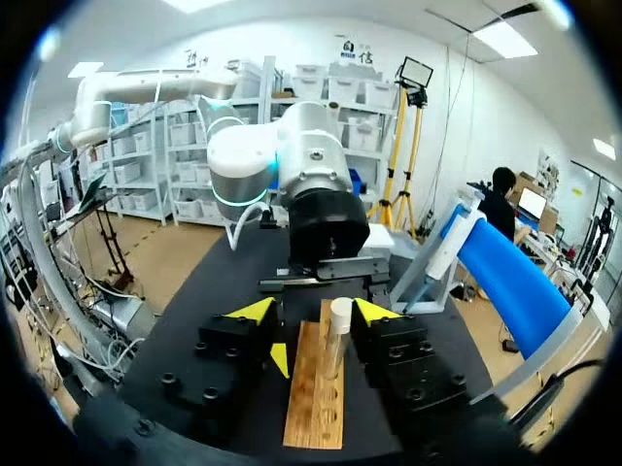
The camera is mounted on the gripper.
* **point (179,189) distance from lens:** 2.19 m
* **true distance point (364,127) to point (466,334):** 1.62 m
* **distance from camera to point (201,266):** 0.49 m
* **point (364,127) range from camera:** 1.54 m
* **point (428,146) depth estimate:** 2.06 m
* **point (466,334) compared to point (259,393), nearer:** Point (259,393)
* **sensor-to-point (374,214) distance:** 2.18 m
